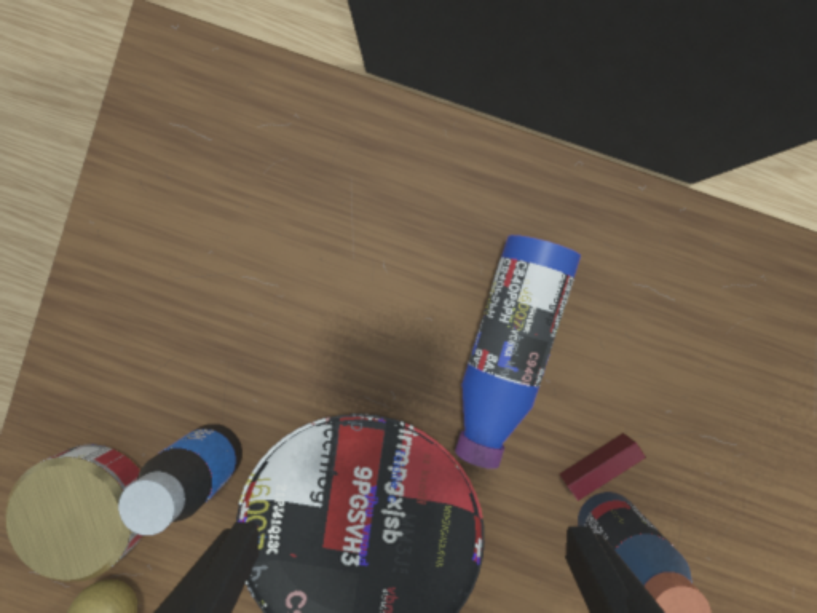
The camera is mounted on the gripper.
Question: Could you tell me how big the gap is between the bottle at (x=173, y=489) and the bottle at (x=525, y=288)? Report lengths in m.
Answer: Approx. 0.15 m.

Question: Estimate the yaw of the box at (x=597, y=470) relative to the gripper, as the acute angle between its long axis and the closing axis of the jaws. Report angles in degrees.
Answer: Approx. 34°.

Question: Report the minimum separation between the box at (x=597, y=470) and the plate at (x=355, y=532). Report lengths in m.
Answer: Approx. 0.06 m.

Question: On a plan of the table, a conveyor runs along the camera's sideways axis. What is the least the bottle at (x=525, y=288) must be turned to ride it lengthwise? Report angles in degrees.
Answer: Approx. 73°.

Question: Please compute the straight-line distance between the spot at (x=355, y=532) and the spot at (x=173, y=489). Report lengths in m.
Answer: Approx. 0.14 m.

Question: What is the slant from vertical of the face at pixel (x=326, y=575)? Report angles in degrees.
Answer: Approx. 90°.

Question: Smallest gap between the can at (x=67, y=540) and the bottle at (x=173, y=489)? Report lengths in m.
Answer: Approx. 0.03 m.

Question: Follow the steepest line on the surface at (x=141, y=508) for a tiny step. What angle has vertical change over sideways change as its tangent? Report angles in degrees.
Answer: Approx. 0°.

